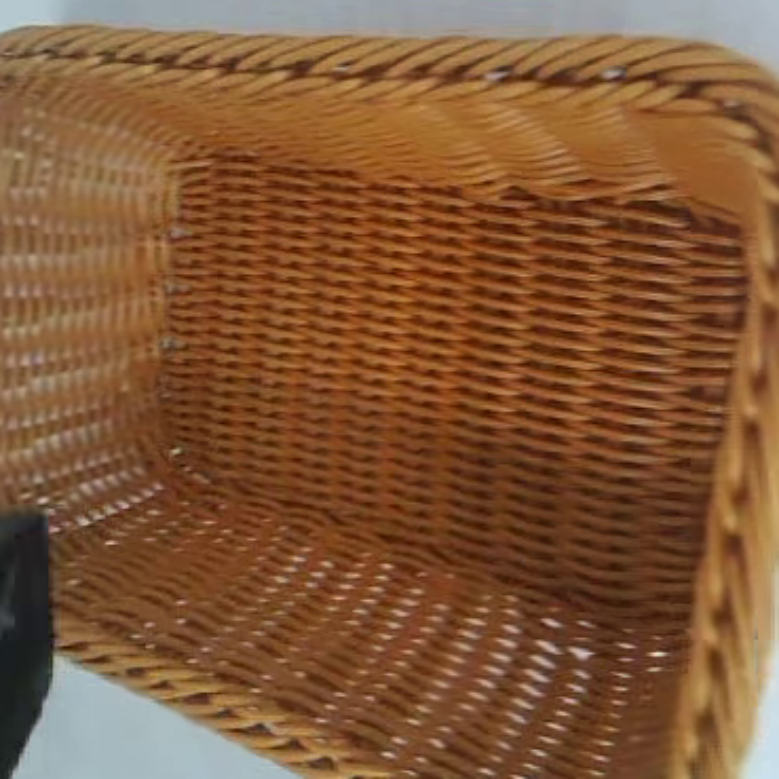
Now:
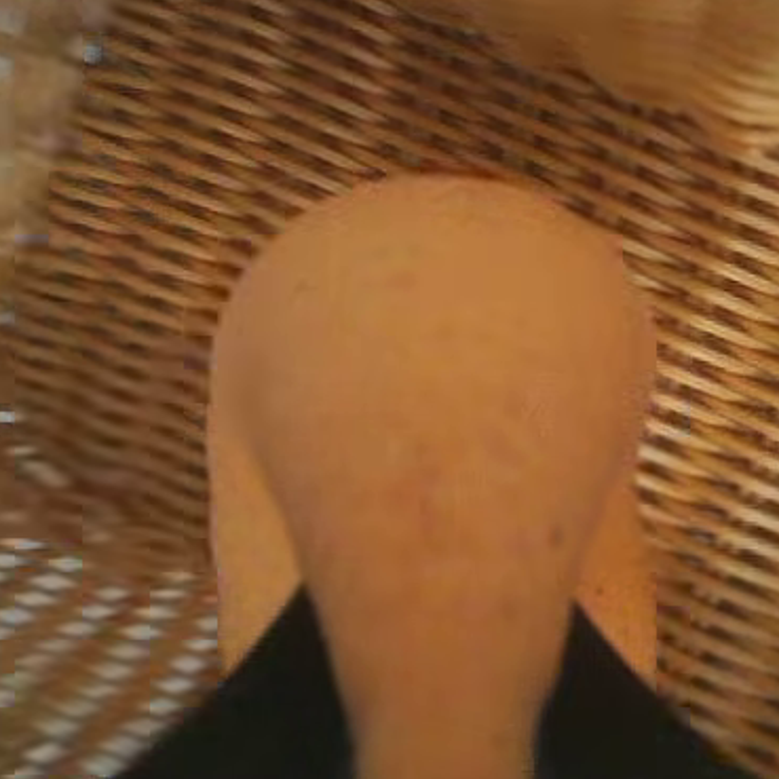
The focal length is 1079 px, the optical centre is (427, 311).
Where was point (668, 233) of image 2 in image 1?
[469, 255]
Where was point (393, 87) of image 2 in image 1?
[320, 210]
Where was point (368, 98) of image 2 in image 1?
[309, 220]
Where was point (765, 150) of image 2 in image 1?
[500, 195]
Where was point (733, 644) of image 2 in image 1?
[562, 495]
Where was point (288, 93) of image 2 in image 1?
[270, 229]
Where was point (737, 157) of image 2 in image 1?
[491, 202]
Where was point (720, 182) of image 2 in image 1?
[487, 219]
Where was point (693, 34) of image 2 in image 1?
[406, 148]
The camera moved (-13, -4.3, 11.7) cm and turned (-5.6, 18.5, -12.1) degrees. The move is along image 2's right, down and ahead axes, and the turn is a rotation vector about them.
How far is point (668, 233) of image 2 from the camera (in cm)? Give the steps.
Same point in image 1: (469, 255)
Lens distortion: small
Corrected for the turn = (469, 255) rotated by (5.6, -18.5, 12.1) degrees = (136, 116)
Disparity in x = 136 - 668 = -532 px
Pixels from centre = 136 - 427 = -291 px
Depth = (focal length · move right - pixels from centre · move ahead) / disparity = (1079 · (-13) - (-291) · 11.7) / (-532) = (-14027 - (-3404.7)) / (-532) = -10622.3 / (-532) = 20.0 cm
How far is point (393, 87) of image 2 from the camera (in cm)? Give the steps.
Same point in image 1: (320, 210)
Lens distortion: small
Corrected for the turn = (320, 210) rotated by (5.6, -18.5, 12.1) degrees = (-20, 27)
Disparity in x = -20 - 393 = -413 px
Pixels from centre = -20 - 427 = -447 px
Depth = (focal length · move right - pixels from centre · move ahead) / disparity = (1079 · (-13) - (-447) · 11.7) / (-413) = (-14027 - (-5229.9)) / (-413) = -8797.1 / (-413) = 21.3 cm
